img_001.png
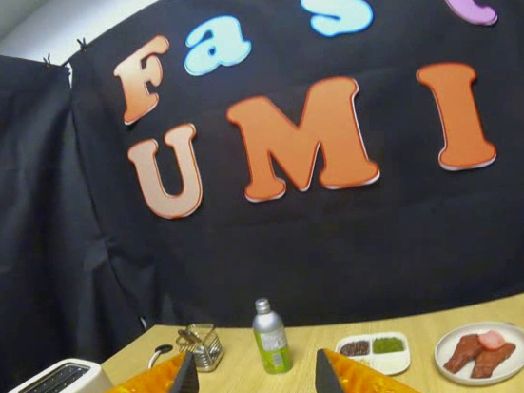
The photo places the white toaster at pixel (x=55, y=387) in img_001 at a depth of 32.7 cm.
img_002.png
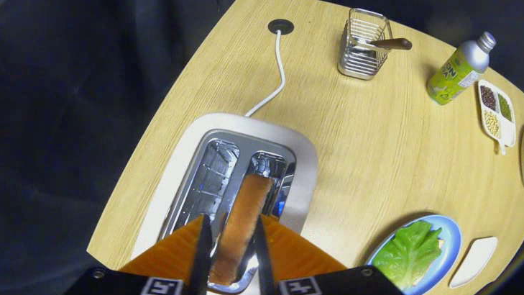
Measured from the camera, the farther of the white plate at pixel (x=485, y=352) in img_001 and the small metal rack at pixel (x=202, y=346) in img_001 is the small metal rack.
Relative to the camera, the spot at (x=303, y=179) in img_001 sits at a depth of 81.8 cm.
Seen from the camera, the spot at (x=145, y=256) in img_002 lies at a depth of 9.0 cm.
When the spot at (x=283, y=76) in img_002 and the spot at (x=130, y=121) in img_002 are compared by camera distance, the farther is the spot at (x=130, y=121) in img_002.
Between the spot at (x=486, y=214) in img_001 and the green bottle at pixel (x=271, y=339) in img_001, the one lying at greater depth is the spot at (x=486, y=214) in img_001.
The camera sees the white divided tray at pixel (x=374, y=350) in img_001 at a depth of 52.6 cm.
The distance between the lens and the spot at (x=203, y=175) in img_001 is 96.0 cm.
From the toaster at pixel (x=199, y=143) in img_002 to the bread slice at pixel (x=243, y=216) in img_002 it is 10.2 cm.
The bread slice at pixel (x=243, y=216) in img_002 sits 13.7 cm from the camera.
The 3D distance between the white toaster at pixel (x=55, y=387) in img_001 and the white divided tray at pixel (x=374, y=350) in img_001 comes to 60.3 cm.
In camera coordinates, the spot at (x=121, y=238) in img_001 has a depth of 118.9 cm.
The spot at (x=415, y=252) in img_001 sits 71.4 cm from the camera.
